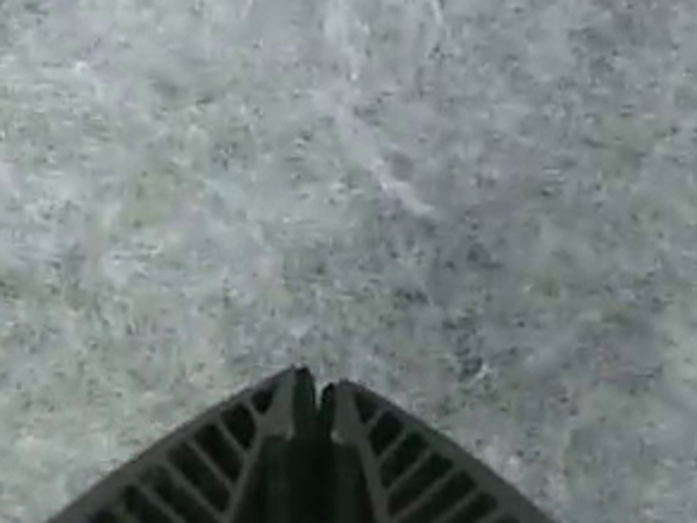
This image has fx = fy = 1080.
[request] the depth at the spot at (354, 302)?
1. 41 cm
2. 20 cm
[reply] 2.
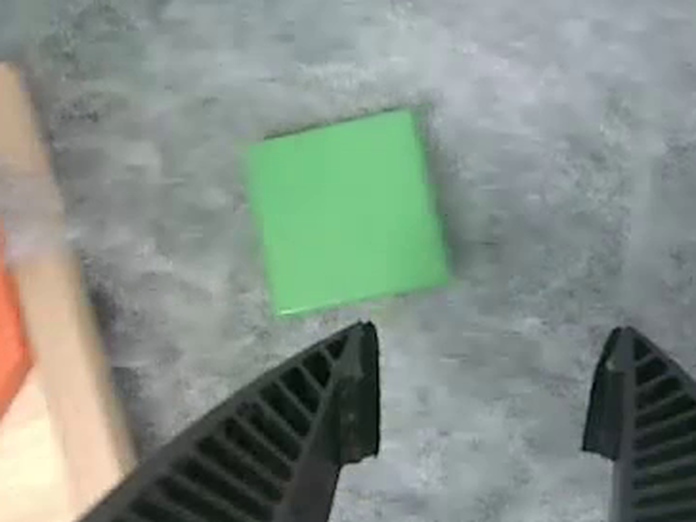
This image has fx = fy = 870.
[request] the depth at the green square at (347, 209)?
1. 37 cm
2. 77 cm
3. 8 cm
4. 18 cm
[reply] 4.
